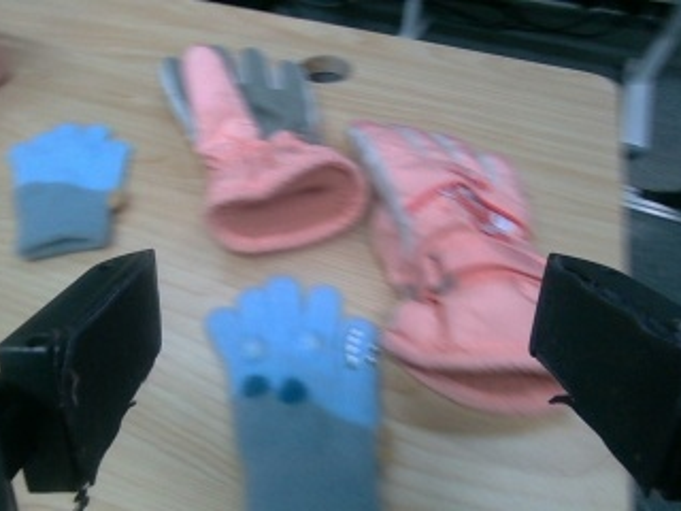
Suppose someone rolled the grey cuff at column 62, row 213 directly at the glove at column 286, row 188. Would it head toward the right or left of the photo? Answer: Right.
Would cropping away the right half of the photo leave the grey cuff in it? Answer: Yes.
